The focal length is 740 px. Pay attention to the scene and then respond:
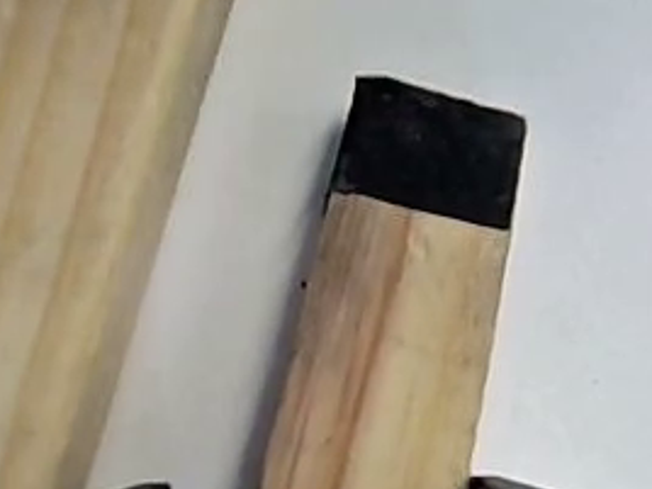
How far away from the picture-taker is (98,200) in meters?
0.10

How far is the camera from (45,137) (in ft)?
0.36

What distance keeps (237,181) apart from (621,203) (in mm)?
67

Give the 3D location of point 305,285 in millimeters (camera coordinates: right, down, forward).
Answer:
(-3, 7, 123)

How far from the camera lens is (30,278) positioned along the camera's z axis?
98mm

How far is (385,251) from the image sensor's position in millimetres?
108

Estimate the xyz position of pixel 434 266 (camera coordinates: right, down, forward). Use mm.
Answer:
(16, 3, 108)

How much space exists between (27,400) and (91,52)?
0.05 meters

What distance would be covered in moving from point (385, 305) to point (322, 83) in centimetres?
5.2

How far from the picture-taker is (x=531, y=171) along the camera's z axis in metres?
0.14

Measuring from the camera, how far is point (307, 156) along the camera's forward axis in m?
0.13

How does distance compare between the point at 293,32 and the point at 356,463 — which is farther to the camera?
the point at 293,32

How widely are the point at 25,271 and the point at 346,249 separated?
0.04 m

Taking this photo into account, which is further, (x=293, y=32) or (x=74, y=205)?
(x=293, y=32)

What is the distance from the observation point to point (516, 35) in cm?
14.8

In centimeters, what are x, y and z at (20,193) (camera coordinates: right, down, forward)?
(-4.1, -0.6, 10.4)

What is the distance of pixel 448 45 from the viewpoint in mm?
146

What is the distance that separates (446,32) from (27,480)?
10.7 cm

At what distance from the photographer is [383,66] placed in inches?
5.63

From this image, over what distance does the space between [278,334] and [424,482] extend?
38 mm
